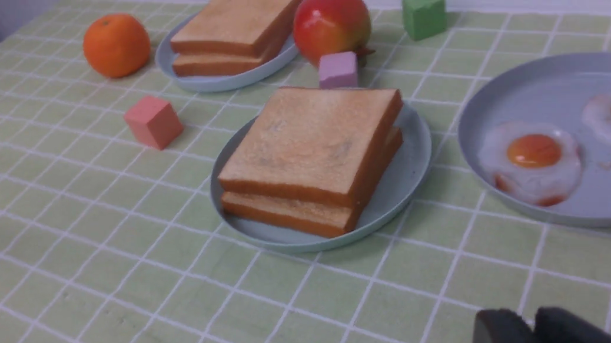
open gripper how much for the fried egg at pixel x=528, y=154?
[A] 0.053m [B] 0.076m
[B] 0.076m
